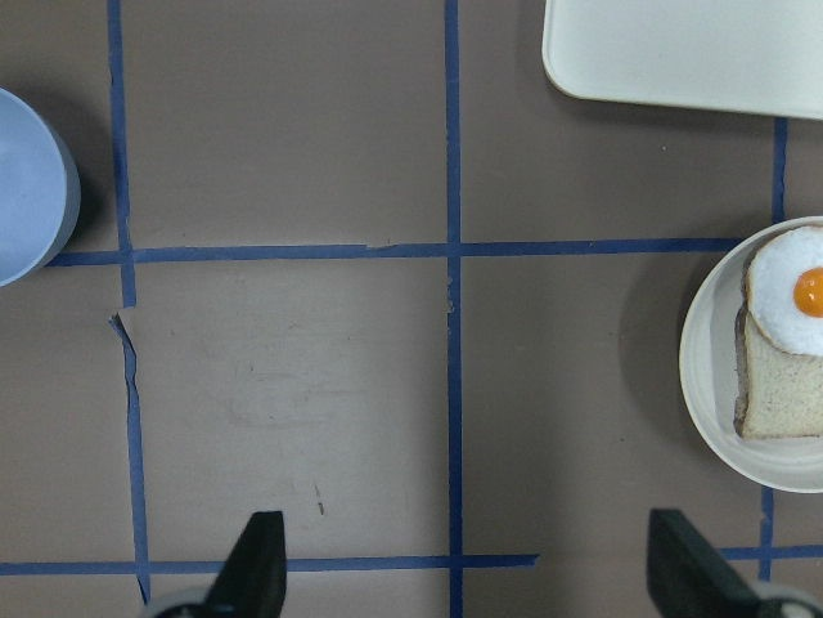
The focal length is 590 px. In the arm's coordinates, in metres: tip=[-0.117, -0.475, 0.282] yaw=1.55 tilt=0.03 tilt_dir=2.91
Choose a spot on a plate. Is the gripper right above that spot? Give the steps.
Plate: pixel (781, 464)
Going straight down, the gripper lands at: (429, 359)
Error right in the image ~ 0.264 m
Error up in the image ~ -0.082 m
Image right, in the arm's axes = (cos(yaw), sin(yaw)) = (cos(1.55), sin(1.55)) = (0.021, 1.000)
Image up, in the arm's axes = (-sin(yaw), cos(yaw)) = (-1.000, 0.021)
Move = error right * image right + error up * image up = 0.264 * (0.021, 1.000) + (-0.082) * (-1.000, 0.021) = (0.088, 0.262) m
Target = tip + move = (-0.117, -0.475) + (0.088, 0.262) = (-0.029, -0.213) m
Distance to move = sqrt(0.088**2 + 0.262**2) = 0.276 m
Lined up (within 0.02 m)? 0.276 >= 0.02, so no
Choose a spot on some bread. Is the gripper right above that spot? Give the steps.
Bread: pixel (778, 404)
Going straight down, the gripper lands at: (429, 359)
Error right in the image ~ 0.254 m
Error up in the image ~ -0.034 m
Image right, in the arm's axes = (cos(yaw), sin(yaw)) = (cos(1.55), sin(1.55)) = (0.021, 1.000)
Image up, in the arm's axes = (-sin(yaw), cos(yaw)) = (-1.000, 0.021)
Move = error right * image right + error up * image up = 0.254 * (0.021, 1.000) + (-0.034) * (-1.000, 0.021) = (0.039, 0.253) m
Target = tip + move = (-0.117, -0.475) + (0.039, 0.253) = (-0.078, -0.222) m
Distance to move = sqrt(0.039**2 + 0.253**2) = 0.256 m
Lined up (within 0.02 m)? 0.256 >= 0.02, so no
